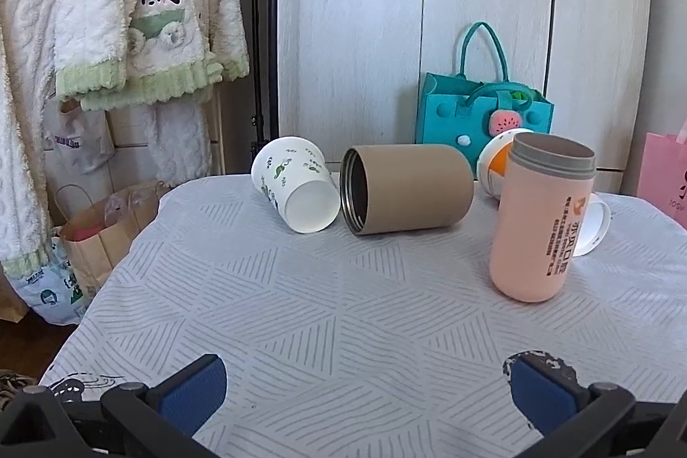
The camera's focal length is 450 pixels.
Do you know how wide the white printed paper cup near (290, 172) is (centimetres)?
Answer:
~5.9 cm
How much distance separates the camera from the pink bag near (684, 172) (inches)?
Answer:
~33.4 in
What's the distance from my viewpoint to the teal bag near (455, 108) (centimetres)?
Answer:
~86.1 cm
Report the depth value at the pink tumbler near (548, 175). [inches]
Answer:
~9.9 in
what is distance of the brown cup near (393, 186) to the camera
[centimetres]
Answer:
~34.5 cm
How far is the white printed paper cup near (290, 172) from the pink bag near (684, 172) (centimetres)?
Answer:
~96.8 cm
